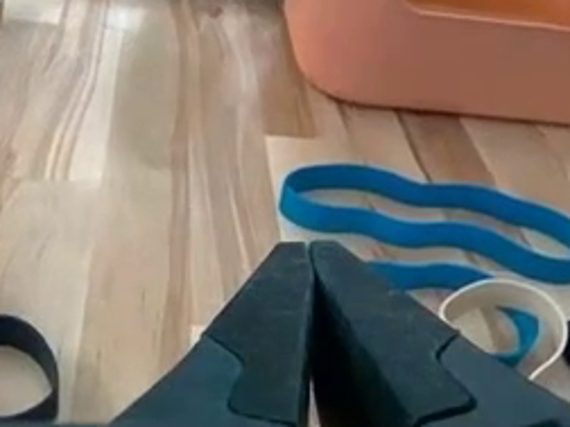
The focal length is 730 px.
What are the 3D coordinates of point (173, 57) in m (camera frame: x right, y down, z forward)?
(-0.074, -0.103, 0.475)

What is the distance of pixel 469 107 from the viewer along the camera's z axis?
1.529 ft

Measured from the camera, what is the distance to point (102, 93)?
426mm

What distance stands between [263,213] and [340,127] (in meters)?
0.10

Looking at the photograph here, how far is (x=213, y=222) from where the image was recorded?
356 mm

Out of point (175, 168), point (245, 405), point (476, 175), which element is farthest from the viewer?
point (476, 175)

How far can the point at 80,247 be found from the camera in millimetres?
328

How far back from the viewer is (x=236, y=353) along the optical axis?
0.07 meters

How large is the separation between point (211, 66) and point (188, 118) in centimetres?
6.4

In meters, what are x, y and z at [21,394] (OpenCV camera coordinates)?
(-0.095, 0.065, 0.265)

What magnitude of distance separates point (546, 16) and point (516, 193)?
0.24m

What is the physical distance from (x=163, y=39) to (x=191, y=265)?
0.22 meters

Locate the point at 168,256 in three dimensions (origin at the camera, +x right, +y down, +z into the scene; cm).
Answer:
(-5.3, 1.9, 33.3)

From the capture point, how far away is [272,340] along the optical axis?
0.07 m

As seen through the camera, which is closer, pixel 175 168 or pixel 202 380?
pixel 202 380

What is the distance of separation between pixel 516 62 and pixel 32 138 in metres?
0.28

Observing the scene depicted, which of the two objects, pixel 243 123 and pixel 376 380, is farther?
pixel 243 123

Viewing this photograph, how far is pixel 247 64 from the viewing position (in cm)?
48.3

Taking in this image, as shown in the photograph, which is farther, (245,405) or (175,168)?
(175,168)

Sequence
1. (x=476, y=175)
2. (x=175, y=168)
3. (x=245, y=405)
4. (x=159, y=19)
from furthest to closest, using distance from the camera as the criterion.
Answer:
(x=159, y=19), (x=476, y=175), (x=175, y=168), (x=245, y=405)

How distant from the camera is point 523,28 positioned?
0.42m

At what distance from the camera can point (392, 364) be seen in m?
0.07

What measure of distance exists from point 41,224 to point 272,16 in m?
0.28
